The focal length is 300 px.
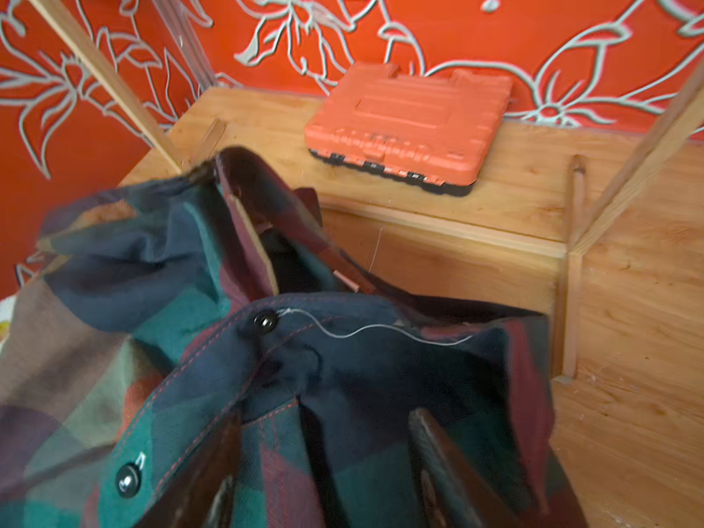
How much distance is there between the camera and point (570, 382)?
302 millimetres

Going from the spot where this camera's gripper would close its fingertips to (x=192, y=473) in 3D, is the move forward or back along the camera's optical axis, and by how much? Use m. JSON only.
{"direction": "back", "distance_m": 0.031}

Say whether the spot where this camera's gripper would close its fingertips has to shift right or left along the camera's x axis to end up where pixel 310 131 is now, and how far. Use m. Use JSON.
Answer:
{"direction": "left", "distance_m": 0.059}

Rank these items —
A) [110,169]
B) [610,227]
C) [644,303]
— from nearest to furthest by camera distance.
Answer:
[644,303] → [610,227] → [110,169]

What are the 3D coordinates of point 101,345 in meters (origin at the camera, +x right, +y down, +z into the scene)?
(-0.143, 0.043, 0.158)

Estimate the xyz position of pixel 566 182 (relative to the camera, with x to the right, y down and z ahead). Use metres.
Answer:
(0.280, -0.100, 0.413)

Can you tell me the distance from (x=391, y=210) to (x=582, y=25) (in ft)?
1.035

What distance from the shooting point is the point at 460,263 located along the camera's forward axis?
38.0 cm

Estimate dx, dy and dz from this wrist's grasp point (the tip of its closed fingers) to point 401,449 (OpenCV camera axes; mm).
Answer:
(28, 23, 31)

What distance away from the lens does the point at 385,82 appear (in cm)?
48.5

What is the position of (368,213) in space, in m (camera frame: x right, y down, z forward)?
(0.021, -0.068, 0.424)

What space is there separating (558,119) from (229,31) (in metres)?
0.636

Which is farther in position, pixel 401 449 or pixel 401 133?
pixel 401 133

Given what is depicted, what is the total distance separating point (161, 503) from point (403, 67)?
0.597 meters

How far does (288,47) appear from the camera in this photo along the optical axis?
1.866ft

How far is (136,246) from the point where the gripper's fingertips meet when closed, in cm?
17.3

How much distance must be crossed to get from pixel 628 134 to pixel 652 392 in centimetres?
32.9

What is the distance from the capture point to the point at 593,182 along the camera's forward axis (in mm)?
409

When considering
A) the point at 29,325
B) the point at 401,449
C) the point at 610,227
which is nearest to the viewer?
the point at 401,449

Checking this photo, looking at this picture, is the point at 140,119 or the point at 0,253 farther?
the point at 0,253

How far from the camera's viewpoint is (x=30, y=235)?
497 mm

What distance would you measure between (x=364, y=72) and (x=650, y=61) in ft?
1.228

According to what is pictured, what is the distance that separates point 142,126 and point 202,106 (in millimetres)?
270

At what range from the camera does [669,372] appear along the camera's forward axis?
30.1cm

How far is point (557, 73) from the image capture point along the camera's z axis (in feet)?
1.440

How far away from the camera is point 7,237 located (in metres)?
0.470

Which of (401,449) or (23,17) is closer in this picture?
(401,449)
